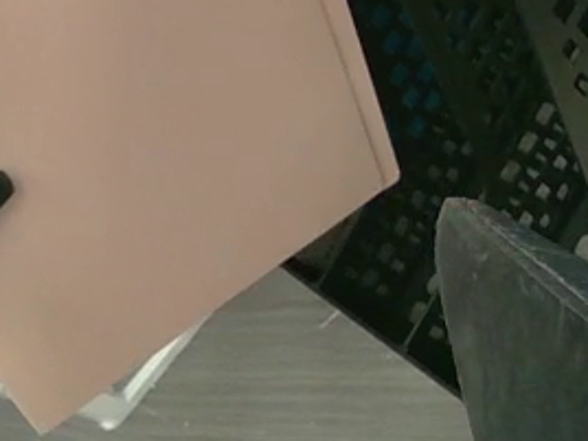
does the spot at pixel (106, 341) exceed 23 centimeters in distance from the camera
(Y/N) Y
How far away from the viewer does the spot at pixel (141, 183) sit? Roughly 45.4 centimeters from the viewpoint.
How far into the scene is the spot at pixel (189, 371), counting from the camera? It's about 82.2 centimeters away.
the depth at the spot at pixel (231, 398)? Close to 78.2 centimeters.
